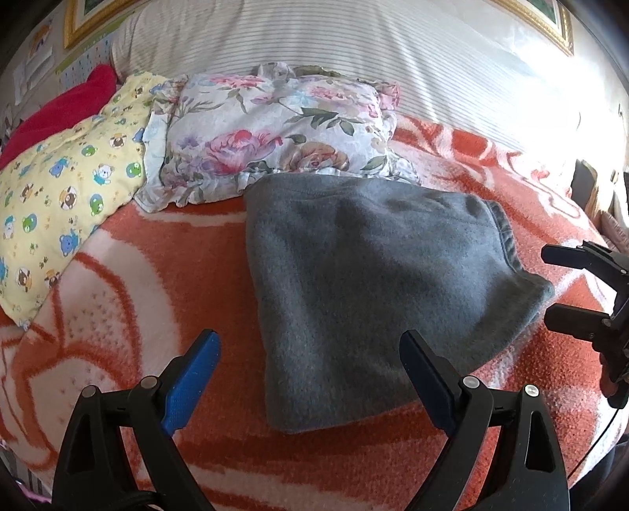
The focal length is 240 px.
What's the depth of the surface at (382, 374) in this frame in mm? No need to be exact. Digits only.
143
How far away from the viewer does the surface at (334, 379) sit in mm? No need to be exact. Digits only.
143
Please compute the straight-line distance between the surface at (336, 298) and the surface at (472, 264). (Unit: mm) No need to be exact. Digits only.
142
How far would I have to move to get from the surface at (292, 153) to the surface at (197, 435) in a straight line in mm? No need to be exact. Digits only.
357
